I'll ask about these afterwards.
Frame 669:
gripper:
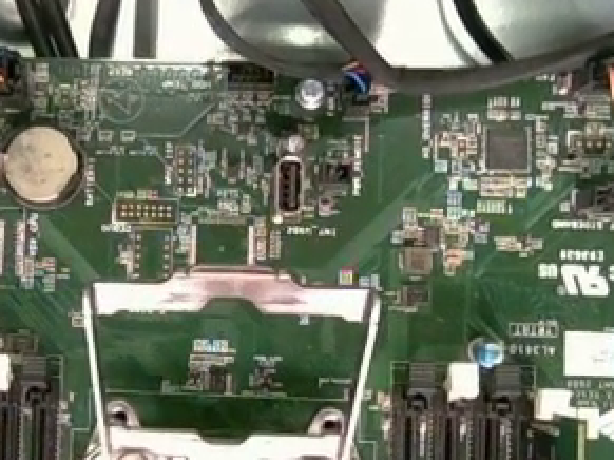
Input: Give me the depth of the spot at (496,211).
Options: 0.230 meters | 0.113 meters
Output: 0.230 meters
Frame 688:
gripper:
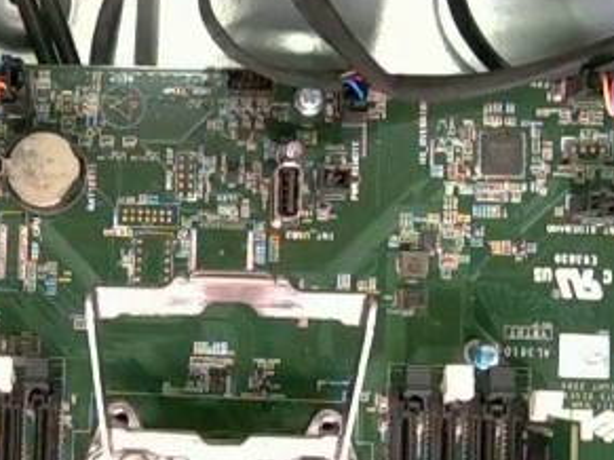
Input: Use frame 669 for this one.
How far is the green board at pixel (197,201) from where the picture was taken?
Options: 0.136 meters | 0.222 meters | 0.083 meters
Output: 0.222 meters
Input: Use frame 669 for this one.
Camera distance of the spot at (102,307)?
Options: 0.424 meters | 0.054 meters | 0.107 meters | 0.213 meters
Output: 0.213 meters
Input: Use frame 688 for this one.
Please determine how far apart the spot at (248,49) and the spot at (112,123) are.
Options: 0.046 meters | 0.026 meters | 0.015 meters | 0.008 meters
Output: 0.046 meters
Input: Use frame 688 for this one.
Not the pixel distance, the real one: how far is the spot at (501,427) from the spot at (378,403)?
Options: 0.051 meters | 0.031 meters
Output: 0.031 meters
